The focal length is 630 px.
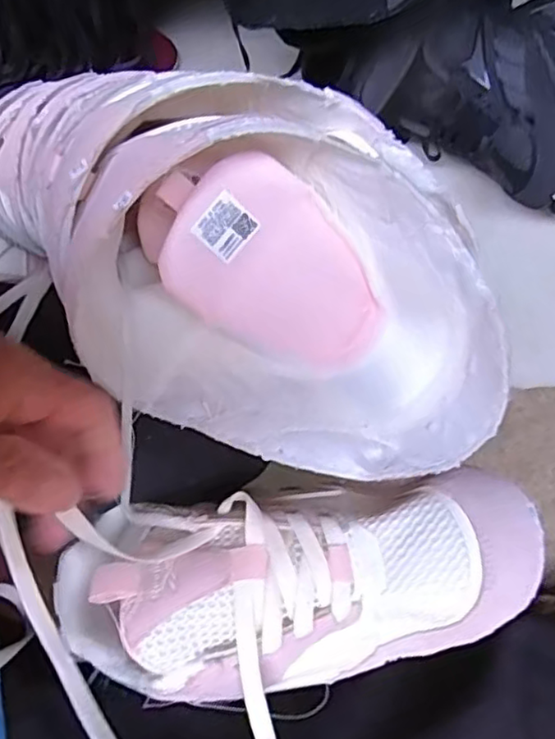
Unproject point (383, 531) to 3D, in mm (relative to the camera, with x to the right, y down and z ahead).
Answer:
(46, 70, 286)

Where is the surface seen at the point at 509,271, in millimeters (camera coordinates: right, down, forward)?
(254, -109, 711)

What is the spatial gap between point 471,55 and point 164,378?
0.484 m

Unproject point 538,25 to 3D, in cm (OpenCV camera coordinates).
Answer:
(25.0, -33.2, 60.6)

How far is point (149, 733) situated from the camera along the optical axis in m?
0.300

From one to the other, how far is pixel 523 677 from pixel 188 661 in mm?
309

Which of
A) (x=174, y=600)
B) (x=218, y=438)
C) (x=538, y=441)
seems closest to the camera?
(x=174, y=600)

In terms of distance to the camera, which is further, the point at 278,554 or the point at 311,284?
the point at 311,284

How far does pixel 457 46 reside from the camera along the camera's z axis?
0.606m

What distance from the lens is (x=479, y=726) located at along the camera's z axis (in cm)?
39.4

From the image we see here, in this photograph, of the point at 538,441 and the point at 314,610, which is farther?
the point at 538,441

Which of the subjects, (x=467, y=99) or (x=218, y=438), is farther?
(x=467, y=99)

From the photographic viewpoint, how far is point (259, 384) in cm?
31.7

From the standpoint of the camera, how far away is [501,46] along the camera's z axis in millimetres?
603

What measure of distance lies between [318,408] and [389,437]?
0.124ft

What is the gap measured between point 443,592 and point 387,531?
1.25 inches

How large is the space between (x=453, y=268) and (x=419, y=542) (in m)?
0.120

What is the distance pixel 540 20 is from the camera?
61.9 centimetres

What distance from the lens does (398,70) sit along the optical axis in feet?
2.030

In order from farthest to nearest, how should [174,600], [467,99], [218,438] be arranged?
1. [467,99]
2. [218,438]
3. [174,600]

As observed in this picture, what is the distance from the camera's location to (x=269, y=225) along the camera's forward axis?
0.989ft

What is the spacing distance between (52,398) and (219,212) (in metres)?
0.117

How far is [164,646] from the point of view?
0.273 meters
